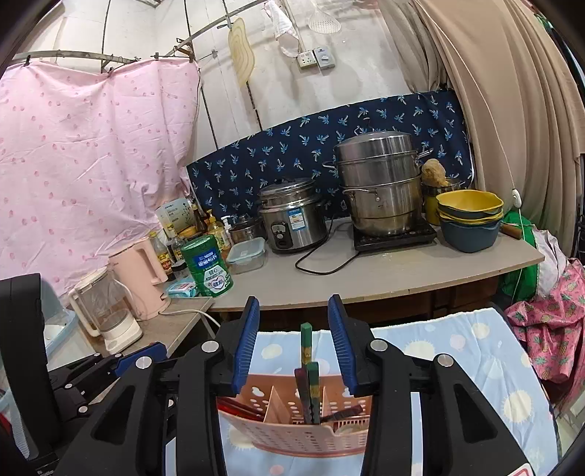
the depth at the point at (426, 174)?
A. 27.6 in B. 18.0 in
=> A. 27.6 in
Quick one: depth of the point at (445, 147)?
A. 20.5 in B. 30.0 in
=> B. 30.0 in
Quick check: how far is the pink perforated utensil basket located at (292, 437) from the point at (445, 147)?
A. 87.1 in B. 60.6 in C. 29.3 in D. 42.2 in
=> D. 42.2 in
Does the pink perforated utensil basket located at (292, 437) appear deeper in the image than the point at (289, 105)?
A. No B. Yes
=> A. No
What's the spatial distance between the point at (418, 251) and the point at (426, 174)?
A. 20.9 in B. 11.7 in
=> B. 11.7 in
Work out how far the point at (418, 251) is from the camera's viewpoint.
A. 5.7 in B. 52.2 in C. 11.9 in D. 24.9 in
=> D. 24.9 in
